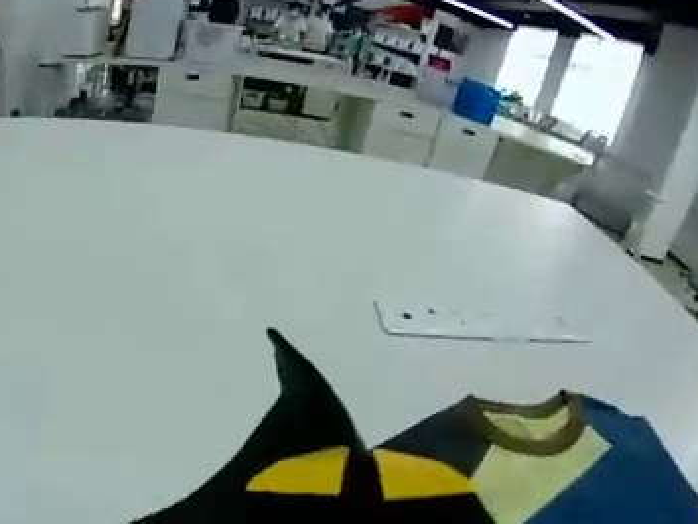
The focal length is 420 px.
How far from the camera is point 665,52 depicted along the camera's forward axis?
304.8cm

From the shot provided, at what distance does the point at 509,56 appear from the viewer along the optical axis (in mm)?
5842

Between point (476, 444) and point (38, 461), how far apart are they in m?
0.32

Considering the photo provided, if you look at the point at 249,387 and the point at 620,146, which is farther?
the point at 620,146

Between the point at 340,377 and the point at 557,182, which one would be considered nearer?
the point at 340,377

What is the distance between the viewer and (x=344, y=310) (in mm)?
417

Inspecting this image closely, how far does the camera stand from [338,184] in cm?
73.5

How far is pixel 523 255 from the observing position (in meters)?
0.67

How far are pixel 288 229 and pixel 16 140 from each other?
2.048ft

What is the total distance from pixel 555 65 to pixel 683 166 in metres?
2.85

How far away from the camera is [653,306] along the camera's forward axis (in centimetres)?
65.3

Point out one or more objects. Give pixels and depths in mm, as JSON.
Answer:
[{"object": "flat white strip", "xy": [480, 324], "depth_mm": 456}]

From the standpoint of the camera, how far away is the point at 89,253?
15.18 inches

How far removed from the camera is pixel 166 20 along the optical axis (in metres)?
1.79

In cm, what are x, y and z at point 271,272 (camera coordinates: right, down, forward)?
(-8.4, 1.1, 44.3)

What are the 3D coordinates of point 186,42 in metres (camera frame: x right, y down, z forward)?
(-0.882, -1.197, 1.907)

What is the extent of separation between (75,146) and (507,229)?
0.84m

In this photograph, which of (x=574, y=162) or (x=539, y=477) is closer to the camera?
(x=539, y=477)
